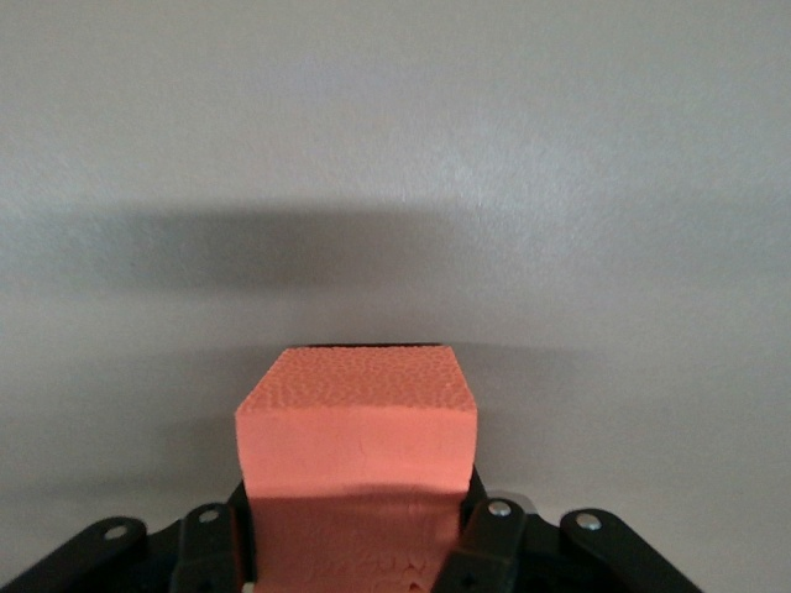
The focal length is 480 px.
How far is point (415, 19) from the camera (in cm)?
16.0
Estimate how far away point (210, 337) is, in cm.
17.2
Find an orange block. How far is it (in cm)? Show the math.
Pixel: (355, 437)
Edge pixels: (242, 469), (471, 469)
Apparent span = 471 - 242 = 229 px
Physical span ≈ 6.0 cm
Depth = focal length × physical span / apparent span = 480 × 6.0 / 229 = 12.6 cm
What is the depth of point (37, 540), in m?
0.180
